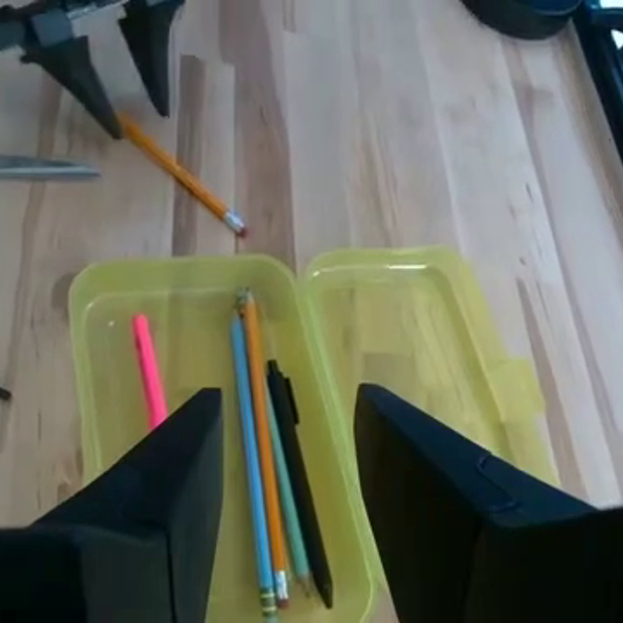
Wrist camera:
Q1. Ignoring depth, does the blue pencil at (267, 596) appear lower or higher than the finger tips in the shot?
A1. lower

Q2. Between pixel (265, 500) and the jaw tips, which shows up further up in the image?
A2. the jaw tips

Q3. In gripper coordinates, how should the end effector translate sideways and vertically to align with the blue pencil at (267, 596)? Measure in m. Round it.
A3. 0.01 m to the right and 0.19 m down

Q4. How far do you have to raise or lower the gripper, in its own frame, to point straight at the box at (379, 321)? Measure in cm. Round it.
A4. 9 cm down

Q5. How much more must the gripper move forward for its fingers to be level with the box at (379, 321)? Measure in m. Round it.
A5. 0.27 m

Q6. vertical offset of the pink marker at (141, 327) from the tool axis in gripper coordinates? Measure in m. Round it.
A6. 0.07 m down

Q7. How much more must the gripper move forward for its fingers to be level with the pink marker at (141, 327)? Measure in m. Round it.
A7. 0.22 m

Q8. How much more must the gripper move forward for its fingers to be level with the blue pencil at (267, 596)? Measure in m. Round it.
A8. 0.13 m

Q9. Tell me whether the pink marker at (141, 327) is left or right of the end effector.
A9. left

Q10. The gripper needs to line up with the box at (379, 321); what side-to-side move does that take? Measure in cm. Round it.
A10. 9 cm to the right

